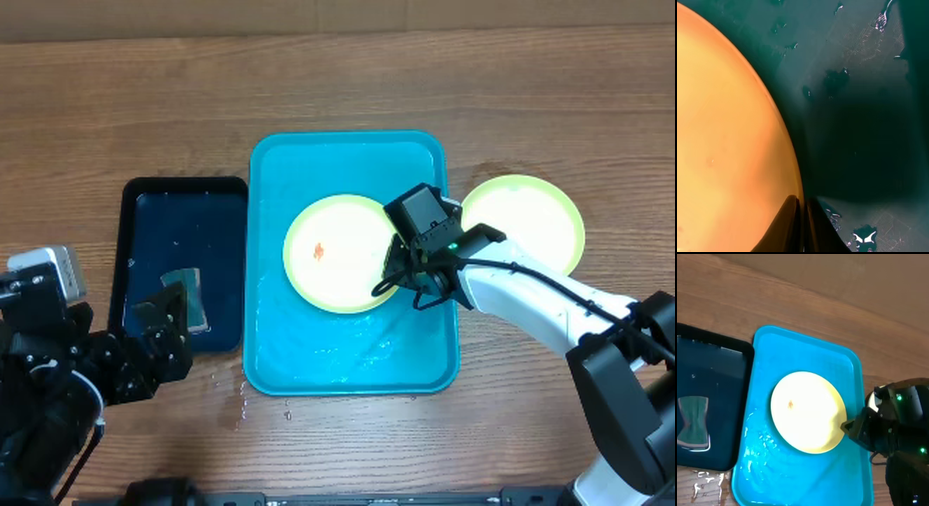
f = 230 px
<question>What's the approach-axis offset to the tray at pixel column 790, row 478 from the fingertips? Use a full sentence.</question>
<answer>For the fingertips to be even with the tray at pixel column 790, row 478, the arm must advance 24.6cm.</answer>
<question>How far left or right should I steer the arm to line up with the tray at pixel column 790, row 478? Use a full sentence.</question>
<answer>The lateral move that lines the hand up with the tray at pixel column 790, row 478 is 2.7cm right.</answer>
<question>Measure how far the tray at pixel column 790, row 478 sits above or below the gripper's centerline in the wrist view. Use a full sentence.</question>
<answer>From the hand camera's perspective, the tray at pixel column 790, row 478 is offset from the gripper centerline by 29.8cm down.</answer>
